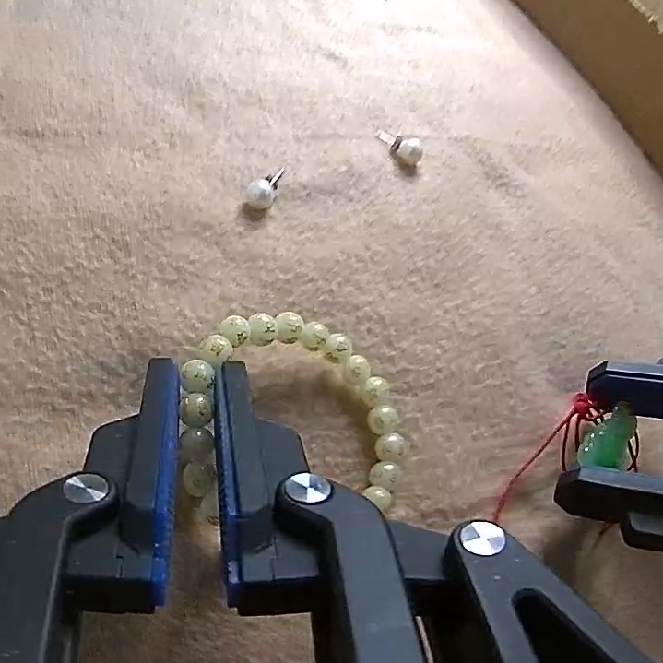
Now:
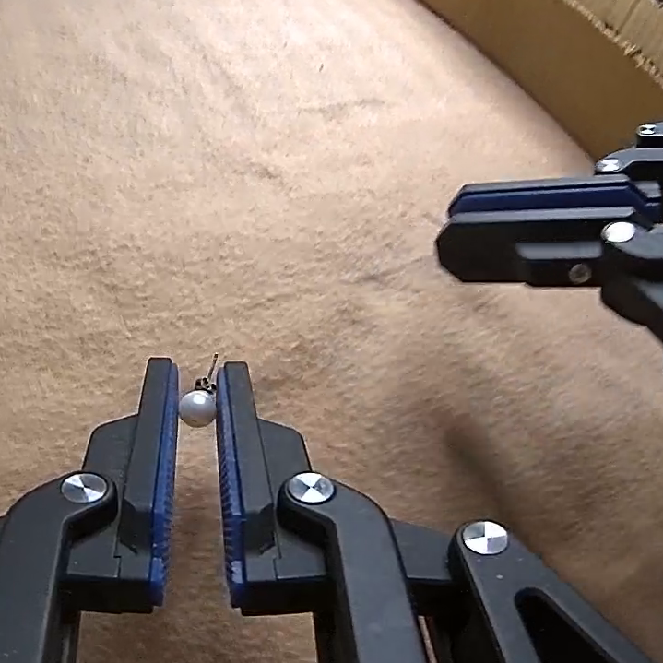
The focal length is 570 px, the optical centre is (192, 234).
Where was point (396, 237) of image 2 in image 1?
[436, 118]
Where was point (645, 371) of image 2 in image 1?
[646, 280]
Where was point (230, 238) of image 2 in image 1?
[299, 90]
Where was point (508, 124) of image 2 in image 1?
[544, 71]
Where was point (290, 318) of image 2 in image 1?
[342, 151]
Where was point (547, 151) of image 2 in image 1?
[575, 99]
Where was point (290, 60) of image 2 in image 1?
out of view
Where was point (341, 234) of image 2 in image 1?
[390, 107]
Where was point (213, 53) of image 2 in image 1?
out of view
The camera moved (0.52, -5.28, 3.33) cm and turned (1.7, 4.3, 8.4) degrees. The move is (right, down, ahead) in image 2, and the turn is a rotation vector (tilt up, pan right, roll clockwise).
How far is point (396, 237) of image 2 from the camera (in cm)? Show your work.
In image 1: (436, 118)
Lens distortion: too large to triangulate
Depth ≈ 18.4 cm
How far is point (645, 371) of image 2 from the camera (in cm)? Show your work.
In image 1: (646, 280)
Lens distortion: too large to triangulate
Depth ≈ 15.8 cm
